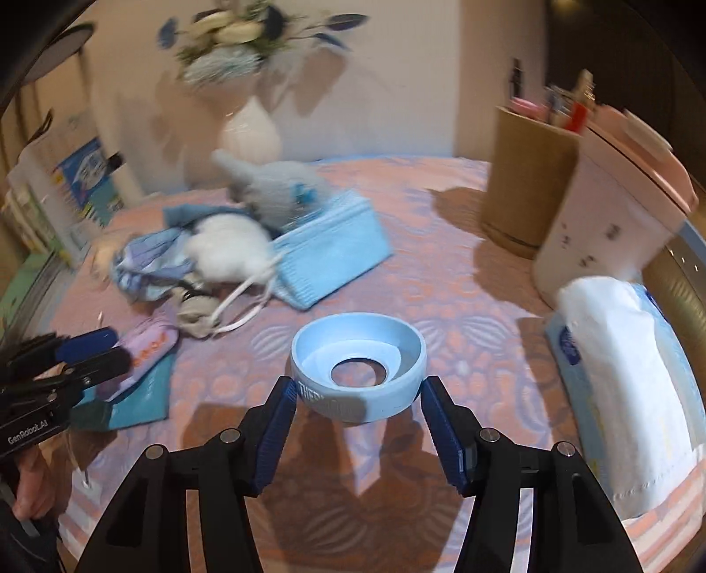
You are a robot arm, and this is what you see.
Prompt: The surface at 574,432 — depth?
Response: Depth: 10.7 cm.

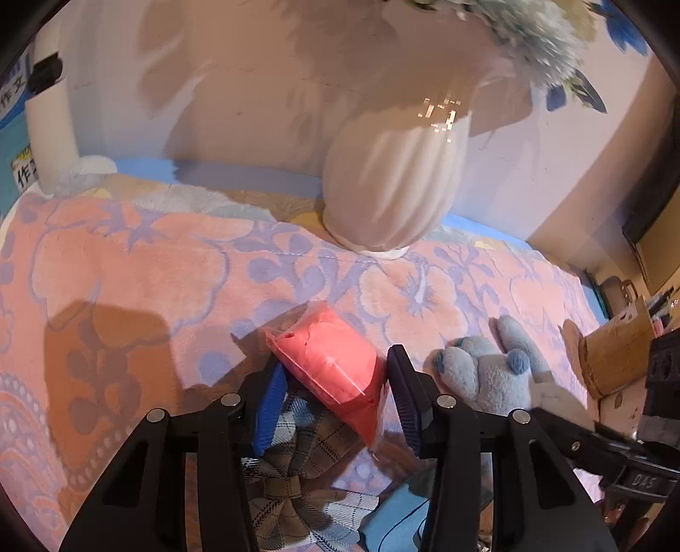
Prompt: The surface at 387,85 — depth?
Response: Depth: 11.4 cm.

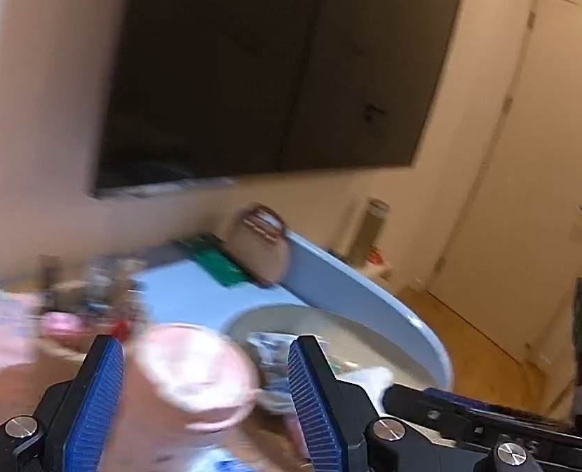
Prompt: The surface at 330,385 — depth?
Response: Depth: 9.8 cm.

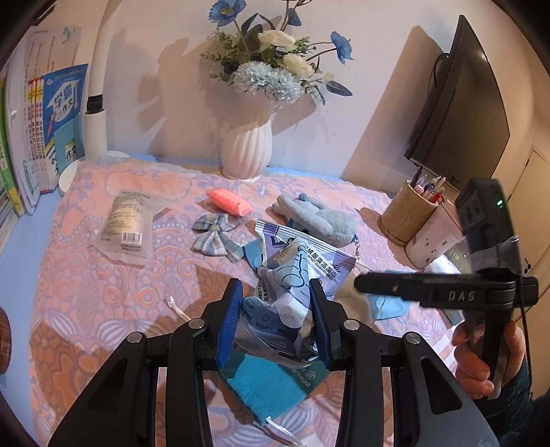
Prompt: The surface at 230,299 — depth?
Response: Depth: 9.4 cm.

